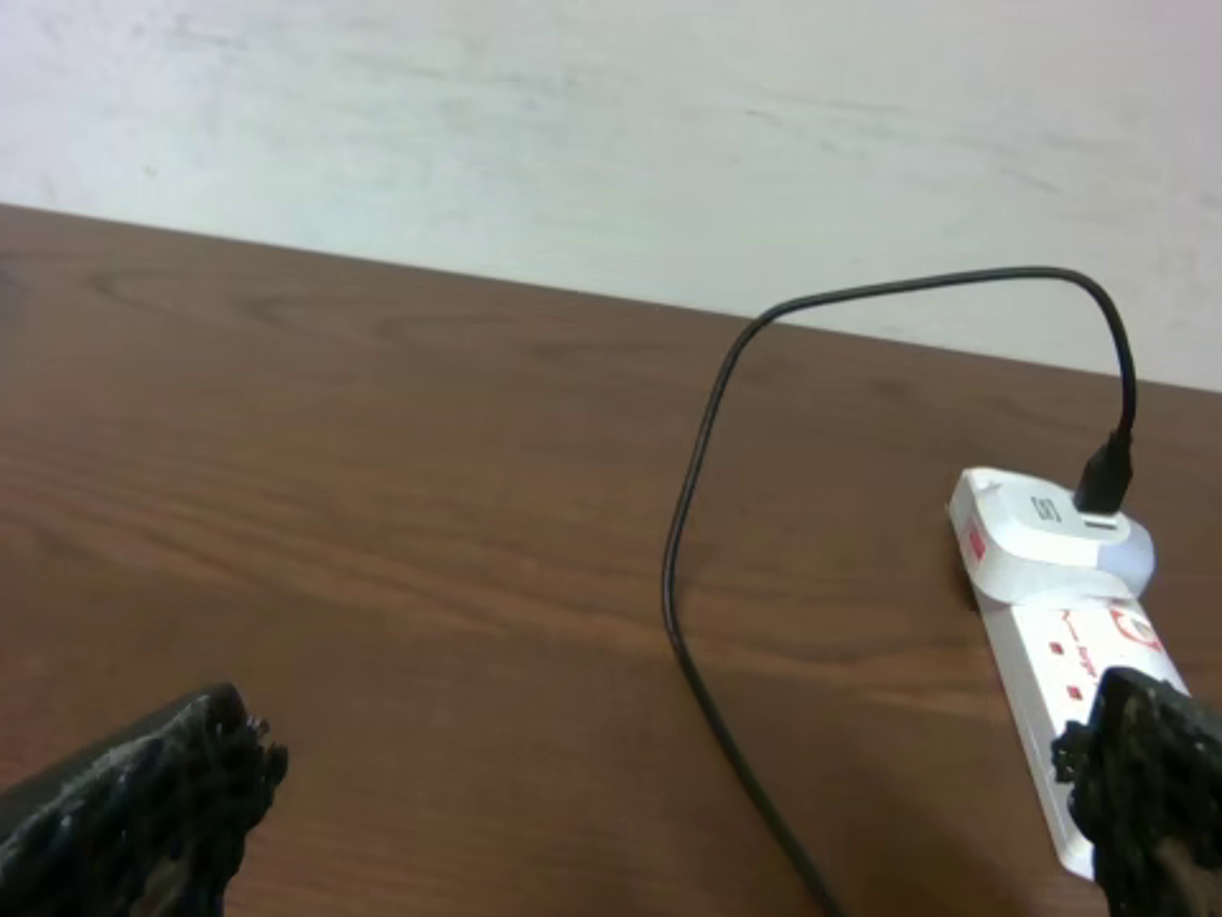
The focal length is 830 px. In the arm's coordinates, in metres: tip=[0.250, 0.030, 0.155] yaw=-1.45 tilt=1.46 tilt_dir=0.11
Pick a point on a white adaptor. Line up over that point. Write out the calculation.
White adaptor: at (1057, 561)
Where the gripper would land: below the picture
Offset right in the picture ≈ 0.174 m
Offset up in the picture ≈ 0.203 m
Picture right, in the arm's axes = (cos(yaw), sin(yaw)) = (cos(-1.45), sin(-1.45)) = (0.121, -0.993)
Picture up, in the arm's axes = (-sin(yaw), cos(yaw)) = (0.993, 0.121)
Move = offset right · picture right + offset up · picture up = 0.174 · (0.121, -0.993) + 0.203 · (0.993, 0.121) = (0.223, -0.148) m
Goal = tip + move = (0.250, 0.030) + (0.223, -0.148) = (0.473, -0.118) m
Length of the move = √(0.223² + (-0.148)²) = 0.268 m
Lined up to begin with (within 0.02 m)? 0.268 ≥ 0.02, so no
